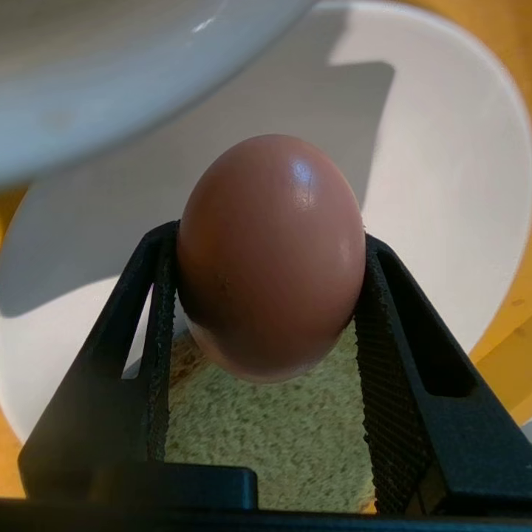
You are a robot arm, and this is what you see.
2cm: is the brown egg wider than that? yes
depth of the brown egg about 9.5cm
